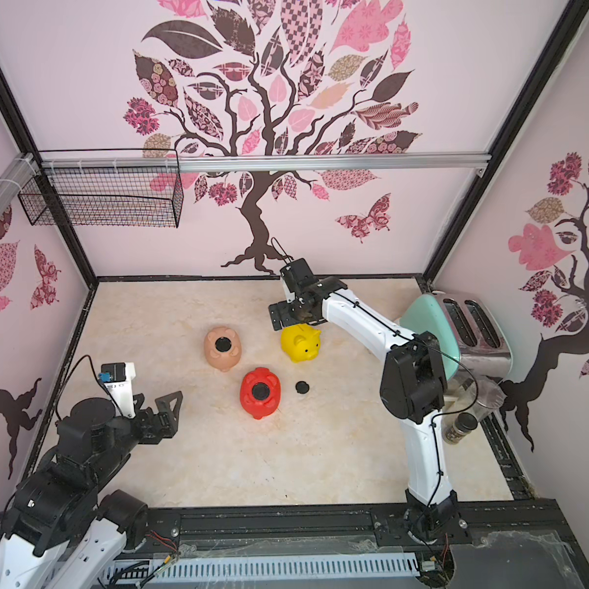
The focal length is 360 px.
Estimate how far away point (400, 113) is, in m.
0.877
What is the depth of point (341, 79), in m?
0.815
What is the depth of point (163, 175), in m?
0.940
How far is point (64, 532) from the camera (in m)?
0.443
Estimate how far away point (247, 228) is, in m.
1.129
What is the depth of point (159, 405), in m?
0.592
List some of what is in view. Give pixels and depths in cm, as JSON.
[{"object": "red piggy bank", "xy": [260, 390], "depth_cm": 86.6}, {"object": "black plug near red pig", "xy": [260, 390], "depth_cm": 86.6}, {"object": "black plug", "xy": [223, 344], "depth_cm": 95.1}, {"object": "black wire basket", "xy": [143, 199], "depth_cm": 82.5}, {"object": "black base rail", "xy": [534, 532], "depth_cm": 74.6}]
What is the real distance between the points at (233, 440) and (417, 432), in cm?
44.8
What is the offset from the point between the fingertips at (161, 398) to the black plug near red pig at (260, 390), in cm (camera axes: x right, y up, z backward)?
19.6, -2.6, -18.3
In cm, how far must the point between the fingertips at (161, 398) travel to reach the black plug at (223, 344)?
29.7
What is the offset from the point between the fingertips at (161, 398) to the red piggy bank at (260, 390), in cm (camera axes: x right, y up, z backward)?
19.6, -2.6, -18.3
